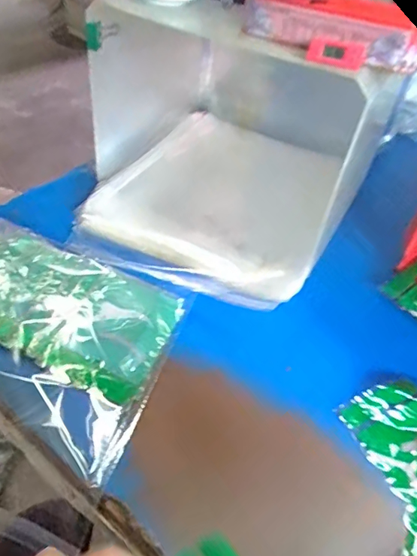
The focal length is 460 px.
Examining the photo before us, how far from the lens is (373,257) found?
635mm

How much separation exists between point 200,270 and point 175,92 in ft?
1.186

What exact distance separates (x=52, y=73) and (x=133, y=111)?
1828 mm

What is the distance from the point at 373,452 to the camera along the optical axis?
0.470 metres

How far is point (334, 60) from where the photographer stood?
430 mm

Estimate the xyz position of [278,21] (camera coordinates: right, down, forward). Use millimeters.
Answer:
(73, -268, 457)

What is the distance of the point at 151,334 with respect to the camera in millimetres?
535

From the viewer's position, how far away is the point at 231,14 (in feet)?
1.778

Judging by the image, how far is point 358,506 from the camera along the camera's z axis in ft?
1.433

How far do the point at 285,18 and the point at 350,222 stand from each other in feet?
1.081

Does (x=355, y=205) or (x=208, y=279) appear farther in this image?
(x=355, y=205)

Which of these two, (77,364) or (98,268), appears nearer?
(77,364)

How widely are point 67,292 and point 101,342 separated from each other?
78 millimetres

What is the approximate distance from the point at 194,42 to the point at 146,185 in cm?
28.0

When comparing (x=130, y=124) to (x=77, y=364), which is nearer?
(x=77, y=364)

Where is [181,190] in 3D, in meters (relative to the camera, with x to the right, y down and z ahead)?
(-0.046, -0.149, 0.765)

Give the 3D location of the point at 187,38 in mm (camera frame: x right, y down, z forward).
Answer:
(-36, -410, 751)

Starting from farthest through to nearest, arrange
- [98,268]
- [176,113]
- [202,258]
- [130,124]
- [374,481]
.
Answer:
[176,113] → [130,124] → [202,258] → [98,268] → [374,481]

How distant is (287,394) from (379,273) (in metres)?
0.222

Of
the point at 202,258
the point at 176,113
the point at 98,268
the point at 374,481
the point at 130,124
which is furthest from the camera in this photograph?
the point at 176,113

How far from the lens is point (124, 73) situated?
2.161 feet

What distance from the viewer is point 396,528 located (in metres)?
0.420

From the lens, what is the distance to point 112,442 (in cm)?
45.4
